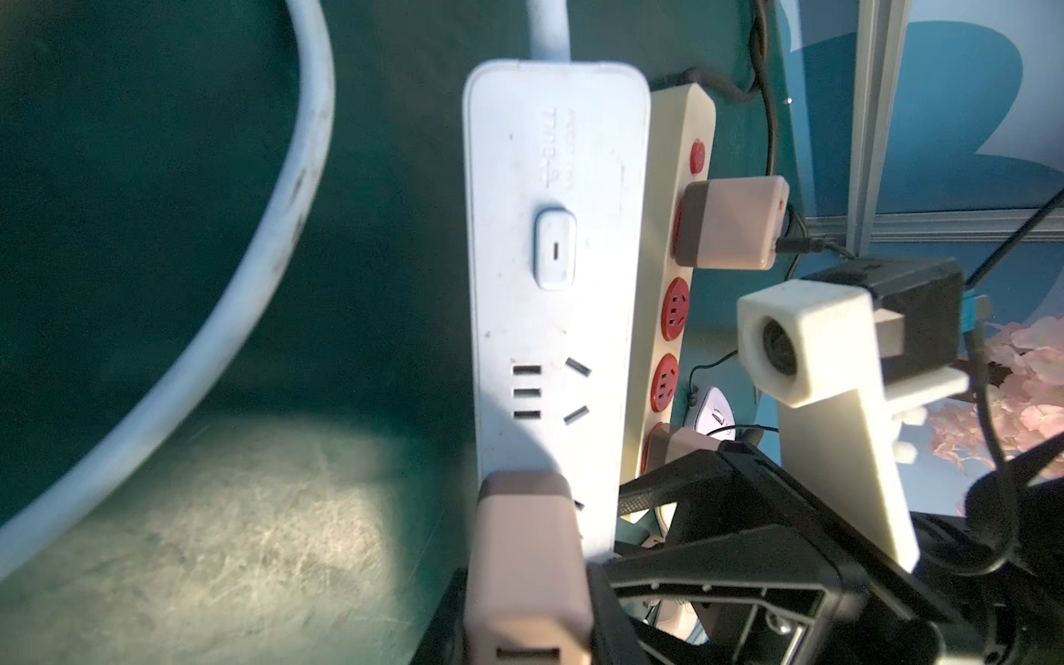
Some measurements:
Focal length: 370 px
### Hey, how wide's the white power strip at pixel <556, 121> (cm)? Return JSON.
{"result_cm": 3.8}

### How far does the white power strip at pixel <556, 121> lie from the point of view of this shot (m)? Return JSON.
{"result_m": 0.075}

